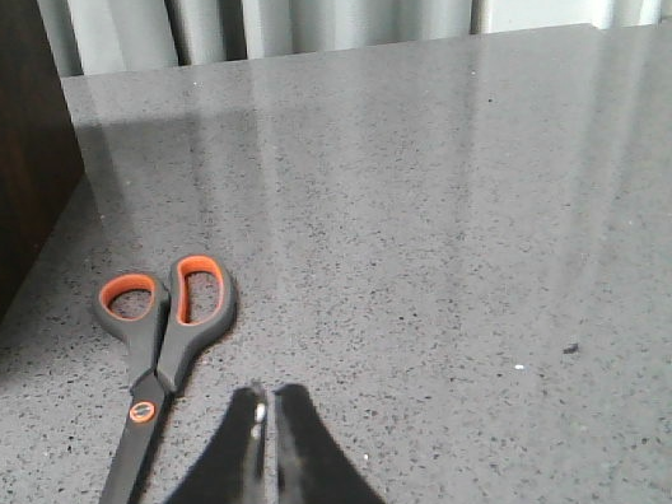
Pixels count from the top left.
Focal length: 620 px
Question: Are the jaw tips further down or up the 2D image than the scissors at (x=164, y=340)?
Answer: Down

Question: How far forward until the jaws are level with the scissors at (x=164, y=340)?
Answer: ~17.6 cm

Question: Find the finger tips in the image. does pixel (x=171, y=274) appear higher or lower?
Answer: Higher

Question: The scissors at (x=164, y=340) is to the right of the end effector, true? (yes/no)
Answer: No

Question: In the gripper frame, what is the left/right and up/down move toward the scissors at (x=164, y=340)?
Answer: Left by 5.0 cm, down by 7.4 cm

